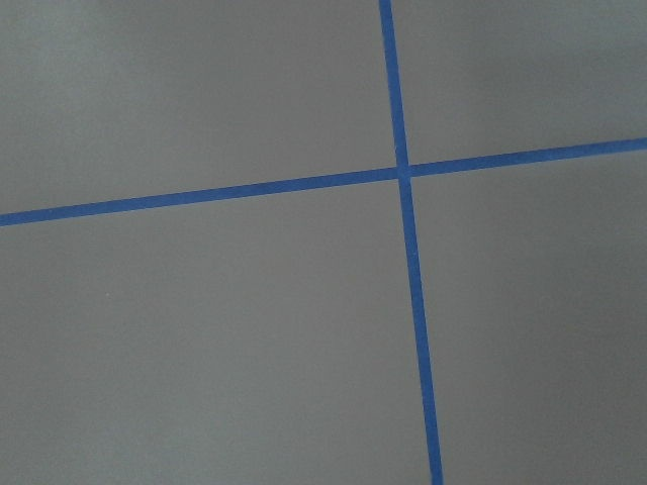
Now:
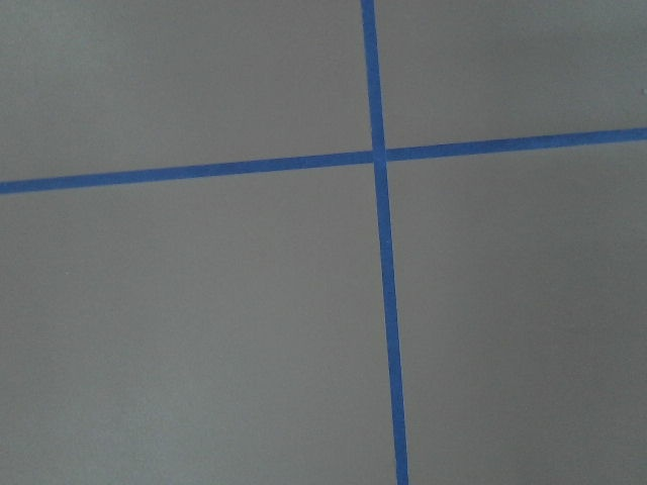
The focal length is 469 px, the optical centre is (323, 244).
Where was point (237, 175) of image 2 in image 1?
[269, 194]
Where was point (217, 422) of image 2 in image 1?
[255, 434]
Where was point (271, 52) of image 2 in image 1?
[299, 80]
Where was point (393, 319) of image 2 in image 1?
[422, 327]
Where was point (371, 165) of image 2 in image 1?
[396, 180]
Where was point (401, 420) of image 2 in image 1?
[434, 427]
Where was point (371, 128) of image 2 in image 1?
[394, 147]
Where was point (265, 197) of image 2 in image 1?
[296, 214]
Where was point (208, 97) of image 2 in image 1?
[242, 123]
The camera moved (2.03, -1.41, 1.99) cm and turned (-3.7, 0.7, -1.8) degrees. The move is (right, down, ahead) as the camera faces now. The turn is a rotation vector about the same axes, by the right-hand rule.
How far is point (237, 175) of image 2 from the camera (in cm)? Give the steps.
Same point in image 1: (269, 194)
Lens distortion: small
Without the rotation = (269, 194) rotated by (3.7, -0.7, 1.8) degrees = (265, 161)
Shift in x = 265 − 237 = 28 px
Pixels from centre = 265 − 323 = -58 px
Depth = (focal length × move right − pixels from centre × move ahead) / shift = (469 × 2.03 − (-58) × 1.99) / 28 = (952.07 − (-115.42)) / 28 = 1067.49 / 28 = 38.1 cm
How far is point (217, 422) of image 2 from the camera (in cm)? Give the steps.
Same point in image 1: (255, 434)
Lens distortion: small
Without the rotation = (255, 434) rotated by (3.7, -0.7, 1.8) degrees = (245, 398)
Shift in x = 245 − 217 = 28 px
Pixels from centre = 245 − 323 = -78 px
Depth = (focal length × move right − pixels from centre × move ahead) / shift = (469 × 2.03 − (-78) × 1.99) / 28 = (952.07 − (-155.22)) / 28 = 1107.29 / 28 = 39.5 cm
